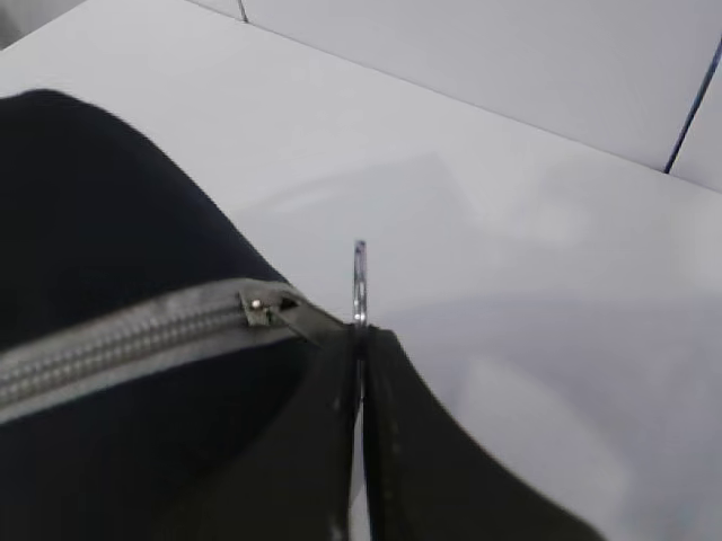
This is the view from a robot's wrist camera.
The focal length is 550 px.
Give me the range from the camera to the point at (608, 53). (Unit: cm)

34.2 cm

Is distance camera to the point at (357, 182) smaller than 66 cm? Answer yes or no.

Yes

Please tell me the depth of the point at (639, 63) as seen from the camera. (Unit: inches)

13.1 in

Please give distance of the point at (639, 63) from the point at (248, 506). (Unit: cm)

35.4 cm

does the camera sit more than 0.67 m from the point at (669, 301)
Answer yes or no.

No

